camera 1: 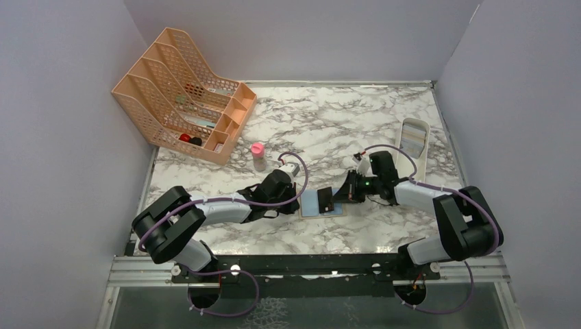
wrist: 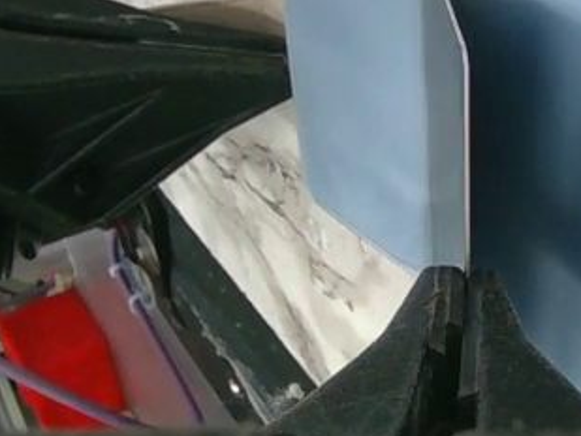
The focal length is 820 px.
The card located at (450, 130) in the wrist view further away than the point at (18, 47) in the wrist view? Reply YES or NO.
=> NO
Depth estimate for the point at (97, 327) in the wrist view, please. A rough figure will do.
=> 0.89 metres
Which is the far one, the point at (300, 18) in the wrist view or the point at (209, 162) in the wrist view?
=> the point at (209, 162) in the wrist view
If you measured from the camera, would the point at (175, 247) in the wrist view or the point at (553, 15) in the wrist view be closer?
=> the point at (553, 15) in the wrist view
